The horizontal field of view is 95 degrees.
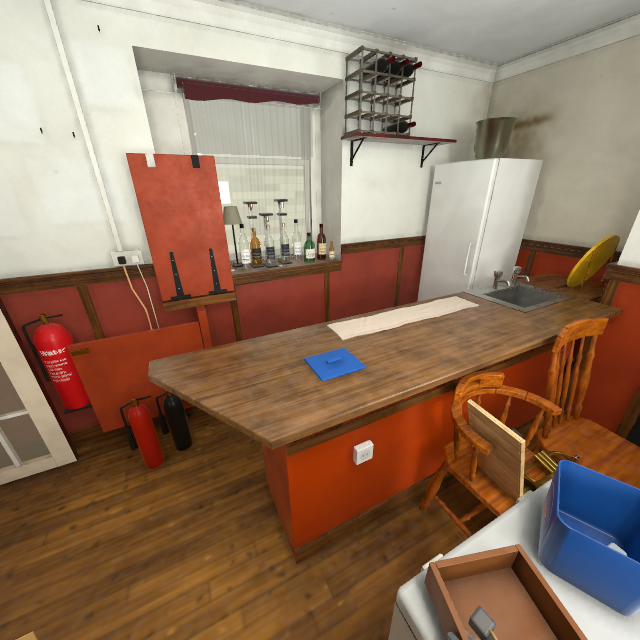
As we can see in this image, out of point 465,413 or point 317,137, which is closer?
point 465,413

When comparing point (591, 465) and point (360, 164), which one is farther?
point (360, 164)

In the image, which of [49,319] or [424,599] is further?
[49,319]

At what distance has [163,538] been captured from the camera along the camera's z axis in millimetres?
1462

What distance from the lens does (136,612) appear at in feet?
3.957

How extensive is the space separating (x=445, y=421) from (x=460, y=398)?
32.2 cm

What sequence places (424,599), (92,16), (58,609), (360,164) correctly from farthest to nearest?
(360,164)
(92,16)
(58,609)
(424,599)

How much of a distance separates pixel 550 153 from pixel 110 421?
3.649 metres

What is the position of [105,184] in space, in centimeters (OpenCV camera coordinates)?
(-118.3, -74.7, 159.7)

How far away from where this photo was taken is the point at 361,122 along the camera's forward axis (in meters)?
2.096

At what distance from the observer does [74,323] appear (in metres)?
1.761

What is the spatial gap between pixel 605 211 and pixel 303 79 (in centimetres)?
224.6

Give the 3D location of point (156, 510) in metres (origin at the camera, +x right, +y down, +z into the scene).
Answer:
(-0.898, 1.047, 1.591)

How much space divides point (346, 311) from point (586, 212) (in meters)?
1.902

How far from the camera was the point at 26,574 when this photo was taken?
4.369 ft

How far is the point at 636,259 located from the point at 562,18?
148.4 centimetres

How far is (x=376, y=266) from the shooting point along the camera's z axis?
8.598ft

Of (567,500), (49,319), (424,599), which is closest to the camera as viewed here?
(424,599)

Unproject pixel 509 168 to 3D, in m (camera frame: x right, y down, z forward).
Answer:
(1.350, -1.080, 2.063)

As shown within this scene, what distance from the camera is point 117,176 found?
1.607 metres

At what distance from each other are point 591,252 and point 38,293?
325.6cm

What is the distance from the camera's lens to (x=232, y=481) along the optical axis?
5.718ft

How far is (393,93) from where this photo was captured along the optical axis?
2.123 meters
